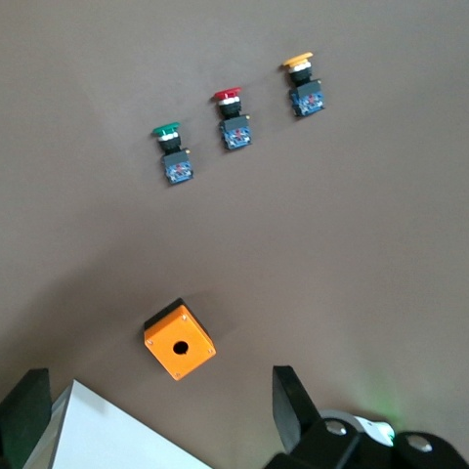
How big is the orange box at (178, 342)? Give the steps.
Actual size ≈ 9.4 cm
Edge pixels: (158, 313), (196, 367)
Apparent size = √((196 − 158)² + (367 − 313)²) = 66 px
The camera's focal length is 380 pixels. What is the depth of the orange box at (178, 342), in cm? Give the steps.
Depth = focal length × actual size / apparent size = 380 × 9.4 / 66 = 54.1 cm
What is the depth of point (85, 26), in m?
0.48
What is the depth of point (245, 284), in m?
0.59
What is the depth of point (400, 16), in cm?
52.5
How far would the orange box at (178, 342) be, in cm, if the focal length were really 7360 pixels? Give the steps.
Depth = focal length × actual size / apparent size = 7360 × 9.4 / 66 = 1048.2 cm
